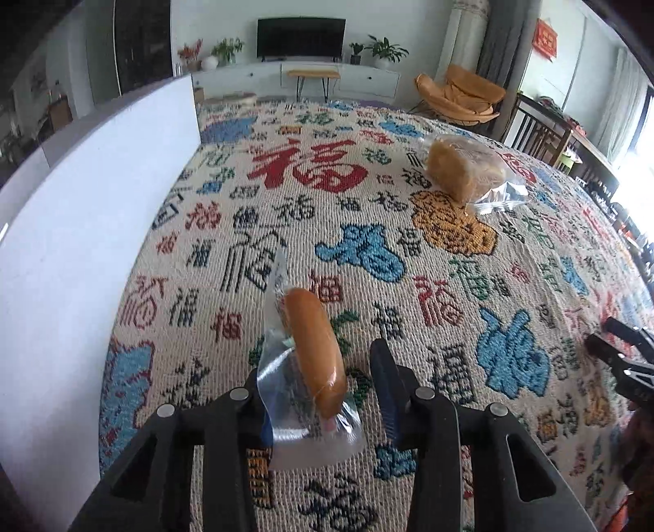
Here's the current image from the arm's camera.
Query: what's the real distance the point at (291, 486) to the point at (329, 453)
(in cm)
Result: 2.7
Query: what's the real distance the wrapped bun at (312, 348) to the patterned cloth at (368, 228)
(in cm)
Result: 12.1
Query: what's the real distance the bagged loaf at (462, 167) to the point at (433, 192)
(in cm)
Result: 4.6
